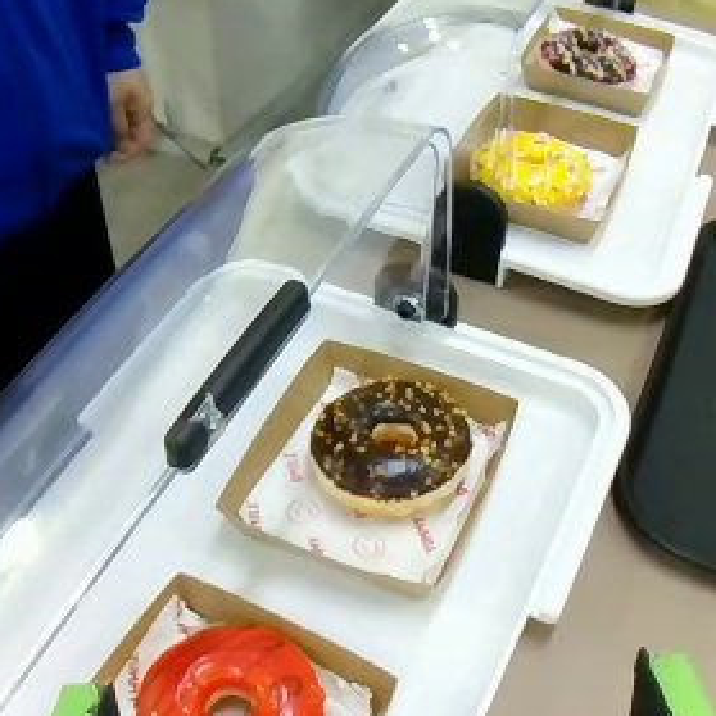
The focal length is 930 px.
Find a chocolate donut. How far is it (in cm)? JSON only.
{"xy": [393, 437], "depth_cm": 53.6}
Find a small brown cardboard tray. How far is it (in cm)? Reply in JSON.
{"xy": [486, 404], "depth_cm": 55.7}
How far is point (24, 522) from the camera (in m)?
0.320
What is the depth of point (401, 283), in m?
0.584
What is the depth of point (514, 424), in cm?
56.4
